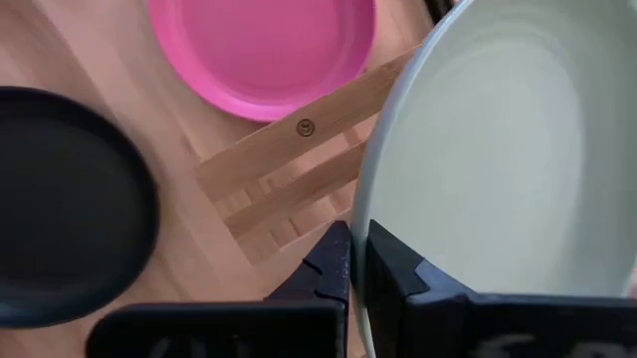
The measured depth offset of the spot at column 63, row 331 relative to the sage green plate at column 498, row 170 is 5.9 in.
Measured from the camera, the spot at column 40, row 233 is 10.9 in away.
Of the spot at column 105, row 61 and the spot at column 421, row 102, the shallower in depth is the spot at column 421, row 102.
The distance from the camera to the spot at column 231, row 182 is 5.9 in.
